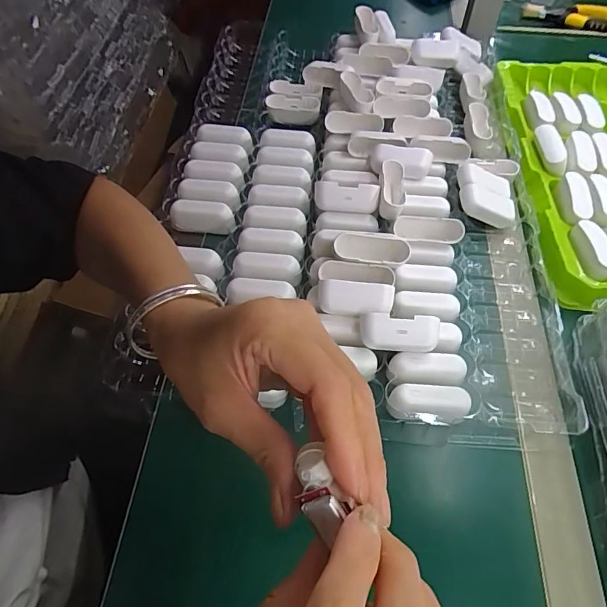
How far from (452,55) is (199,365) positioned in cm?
57.7

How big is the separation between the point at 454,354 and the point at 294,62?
0.495m

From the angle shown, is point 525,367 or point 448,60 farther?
point 448,60

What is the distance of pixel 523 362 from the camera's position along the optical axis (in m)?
0.391

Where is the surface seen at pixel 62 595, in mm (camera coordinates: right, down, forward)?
(-192, 234, 360)

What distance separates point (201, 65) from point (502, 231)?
147.7cm

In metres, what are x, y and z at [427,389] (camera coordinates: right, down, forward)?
(0.099, 0.069, 0.352)

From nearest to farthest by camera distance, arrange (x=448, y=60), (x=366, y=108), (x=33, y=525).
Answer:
(x=33, y=525), (x=366, y=108), (x=448, y=60)

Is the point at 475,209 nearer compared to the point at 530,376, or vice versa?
the point at 530,376

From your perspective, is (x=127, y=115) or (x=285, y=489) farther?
(x=127, y=115)

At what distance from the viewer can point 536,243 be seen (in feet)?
1.461

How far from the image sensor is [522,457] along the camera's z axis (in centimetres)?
34.7

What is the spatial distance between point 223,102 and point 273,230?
249 millimetres

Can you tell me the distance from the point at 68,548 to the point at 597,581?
1.362ft

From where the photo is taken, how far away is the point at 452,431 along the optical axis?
1.174 feet

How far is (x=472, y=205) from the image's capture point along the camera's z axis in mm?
457

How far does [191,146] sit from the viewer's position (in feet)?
1.708

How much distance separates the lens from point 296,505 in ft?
0.579

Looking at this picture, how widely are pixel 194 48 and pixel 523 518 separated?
5.872 ft

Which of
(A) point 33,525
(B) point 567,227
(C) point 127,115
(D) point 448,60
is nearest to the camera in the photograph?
(A) point 33,525

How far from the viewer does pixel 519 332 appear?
16.10 inches

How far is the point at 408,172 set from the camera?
0.479 meters

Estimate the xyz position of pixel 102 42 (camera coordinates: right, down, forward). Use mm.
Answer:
(-381, -496, 896)
